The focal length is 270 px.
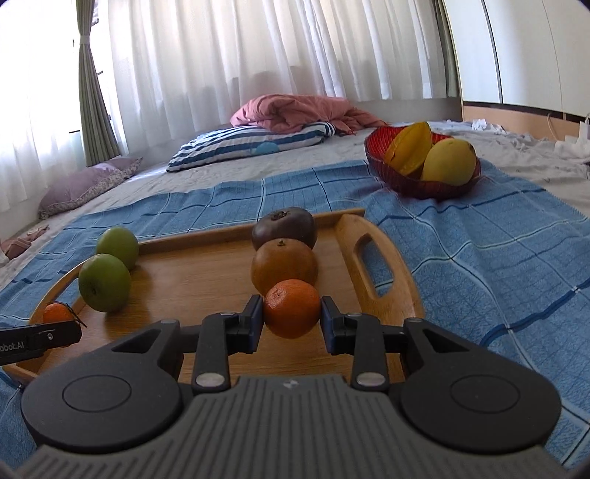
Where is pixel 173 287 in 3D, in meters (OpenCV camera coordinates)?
(-0.124, 0.055, 0.266)

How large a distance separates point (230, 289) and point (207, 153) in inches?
37.24

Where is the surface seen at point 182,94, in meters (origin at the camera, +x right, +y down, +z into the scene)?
(-0.671, -0.864, 1.433)

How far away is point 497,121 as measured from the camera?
3.345 feet

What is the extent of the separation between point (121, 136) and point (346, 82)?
57.96 inches

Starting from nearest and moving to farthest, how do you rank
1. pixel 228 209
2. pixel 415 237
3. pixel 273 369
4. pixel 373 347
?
pixel 373 347
pixel 273 369
pixel 415 237
pixel 228 209

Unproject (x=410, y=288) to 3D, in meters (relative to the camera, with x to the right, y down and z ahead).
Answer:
(0.078, 0.035, 0.167)

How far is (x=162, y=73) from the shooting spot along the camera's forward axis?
4.418ft

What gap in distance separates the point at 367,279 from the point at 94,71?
195.4 centimetres

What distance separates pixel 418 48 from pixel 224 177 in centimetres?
152.6

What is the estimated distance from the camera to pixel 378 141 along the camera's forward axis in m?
0.487

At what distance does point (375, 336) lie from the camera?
3.15 inches

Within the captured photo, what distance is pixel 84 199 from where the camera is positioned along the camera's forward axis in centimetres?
101.8

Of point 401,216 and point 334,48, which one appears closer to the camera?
point 401,216

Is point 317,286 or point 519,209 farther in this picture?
point 519,209

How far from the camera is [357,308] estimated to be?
202 millimetres

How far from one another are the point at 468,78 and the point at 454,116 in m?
0.374

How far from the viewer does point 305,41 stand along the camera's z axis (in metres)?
1.338

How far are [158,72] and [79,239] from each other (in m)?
1.395

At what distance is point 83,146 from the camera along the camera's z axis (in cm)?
126.1

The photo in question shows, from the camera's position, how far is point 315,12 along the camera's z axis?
1227 millimetres

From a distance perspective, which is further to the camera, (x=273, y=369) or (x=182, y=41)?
(x=182, y=41)

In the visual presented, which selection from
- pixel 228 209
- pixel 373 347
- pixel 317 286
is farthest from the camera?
pixel 228 209
